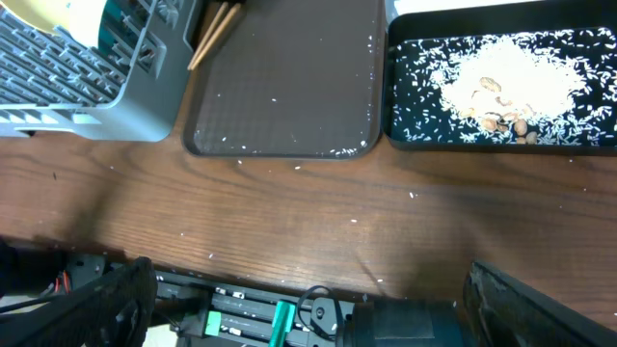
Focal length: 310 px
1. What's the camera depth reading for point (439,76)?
40.3 cm
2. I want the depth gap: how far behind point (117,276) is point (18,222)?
45.6 cm
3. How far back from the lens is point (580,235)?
30.7 cm
